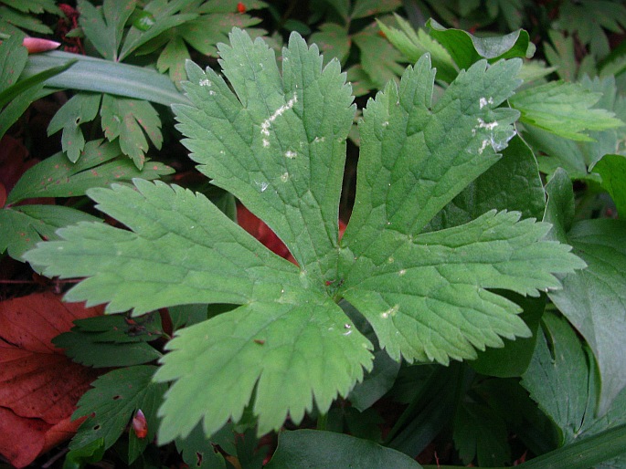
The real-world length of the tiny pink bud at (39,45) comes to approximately 10 millimeters.
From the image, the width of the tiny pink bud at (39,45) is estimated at 4 millimeters.
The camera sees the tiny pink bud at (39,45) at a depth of 200 millimeters.
